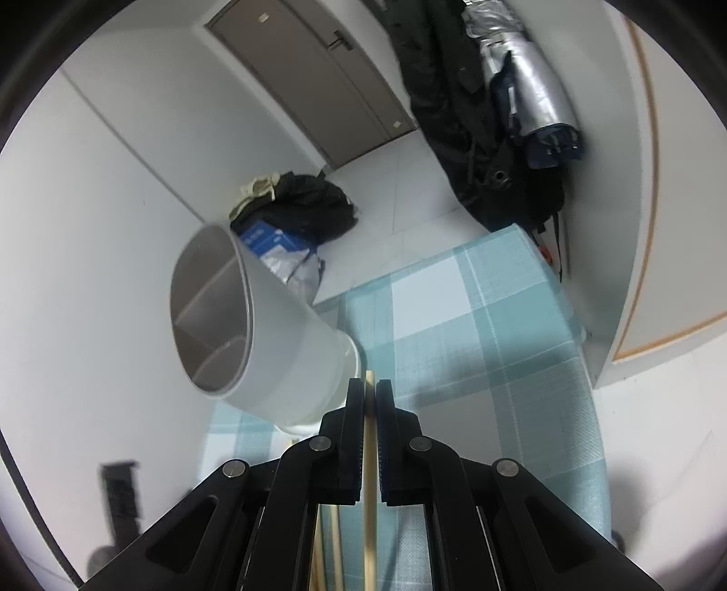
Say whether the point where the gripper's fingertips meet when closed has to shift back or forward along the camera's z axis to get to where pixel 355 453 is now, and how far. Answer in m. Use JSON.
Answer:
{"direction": "back", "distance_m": 0.051}

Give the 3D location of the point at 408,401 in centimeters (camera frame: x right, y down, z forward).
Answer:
(2.9, 6.7, 21.0)

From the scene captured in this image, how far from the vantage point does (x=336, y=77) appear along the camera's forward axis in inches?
64.04

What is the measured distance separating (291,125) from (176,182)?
1.379 m

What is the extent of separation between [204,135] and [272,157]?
617 millimetres

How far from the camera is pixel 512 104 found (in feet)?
0.620

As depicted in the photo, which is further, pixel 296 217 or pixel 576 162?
pixel 296 217

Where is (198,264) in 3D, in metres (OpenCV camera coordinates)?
(-0.153, -0.044, 0.212)

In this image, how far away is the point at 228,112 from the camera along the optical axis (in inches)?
55.19

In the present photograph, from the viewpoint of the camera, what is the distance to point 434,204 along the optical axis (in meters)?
1.135

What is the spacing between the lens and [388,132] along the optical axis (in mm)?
2025

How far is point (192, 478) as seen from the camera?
0.810m

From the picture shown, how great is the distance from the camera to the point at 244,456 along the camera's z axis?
0.888 feet

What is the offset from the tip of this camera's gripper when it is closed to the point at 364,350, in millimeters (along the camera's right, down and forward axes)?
(-7, -2, 139)

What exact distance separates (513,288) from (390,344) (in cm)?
12.0

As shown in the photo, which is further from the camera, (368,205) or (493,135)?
(368,205)

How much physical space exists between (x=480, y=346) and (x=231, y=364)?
18.8 centimetres

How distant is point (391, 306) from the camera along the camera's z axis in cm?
28.3

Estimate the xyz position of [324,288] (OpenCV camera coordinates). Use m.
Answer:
(-0.203, -0.115, 1.203)

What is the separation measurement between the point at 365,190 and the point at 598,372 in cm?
158.5

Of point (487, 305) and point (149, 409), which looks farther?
point (149, 409)

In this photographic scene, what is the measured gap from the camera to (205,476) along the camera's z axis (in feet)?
0.926

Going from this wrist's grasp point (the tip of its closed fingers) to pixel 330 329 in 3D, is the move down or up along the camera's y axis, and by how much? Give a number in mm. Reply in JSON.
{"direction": "up", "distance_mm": 23}

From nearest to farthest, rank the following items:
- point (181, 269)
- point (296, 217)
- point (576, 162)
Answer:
point (181, 269) → point (576, 162) → point (296, 217)

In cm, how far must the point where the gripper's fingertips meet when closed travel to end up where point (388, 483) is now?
6.2

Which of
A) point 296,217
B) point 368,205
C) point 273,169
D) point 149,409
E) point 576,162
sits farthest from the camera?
point 273,169

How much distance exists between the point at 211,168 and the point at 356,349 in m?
1.586
